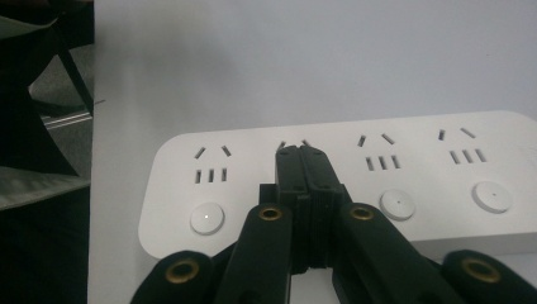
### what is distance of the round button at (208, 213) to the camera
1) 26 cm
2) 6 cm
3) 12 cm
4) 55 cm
3)

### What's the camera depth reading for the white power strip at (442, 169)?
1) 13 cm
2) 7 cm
1)

